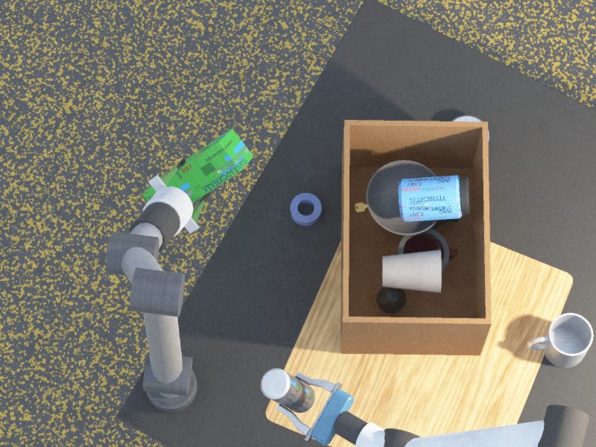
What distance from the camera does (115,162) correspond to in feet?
14.68

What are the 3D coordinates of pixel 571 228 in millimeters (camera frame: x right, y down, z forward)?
(521, 9, 3533)

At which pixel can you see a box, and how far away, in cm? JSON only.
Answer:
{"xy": [208, 167], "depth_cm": 335.5}

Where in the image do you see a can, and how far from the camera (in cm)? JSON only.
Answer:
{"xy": [287, 390], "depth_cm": 311.8}

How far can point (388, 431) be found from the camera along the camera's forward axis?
10.093 ft

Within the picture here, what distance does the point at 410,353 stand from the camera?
3.45 meters

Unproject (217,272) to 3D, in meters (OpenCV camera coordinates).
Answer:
(-0.151, 0.092, 3.506)

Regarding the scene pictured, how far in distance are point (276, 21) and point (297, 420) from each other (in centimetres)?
166.3

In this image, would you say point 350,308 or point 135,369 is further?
point 135,369

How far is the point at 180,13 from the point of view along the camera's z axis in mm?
4599

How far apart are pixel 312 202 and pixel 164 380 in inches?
18.89

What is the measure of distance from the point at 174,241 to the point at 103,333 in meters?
0.28

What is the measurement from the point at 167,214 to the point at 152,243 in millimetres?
119

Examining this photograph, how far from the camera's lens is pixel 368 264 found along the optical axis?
11.505 feet

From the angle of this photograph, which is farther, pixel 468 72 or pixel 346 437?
pixel 468 72

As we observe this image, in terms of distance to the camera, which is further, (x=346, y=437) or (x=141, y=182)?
(x=141, y=182)

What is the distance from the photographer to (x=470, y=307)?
3480 mm

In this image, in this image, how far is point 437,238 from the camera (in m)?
3.39

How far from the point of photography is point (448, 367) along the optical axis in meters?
3.45
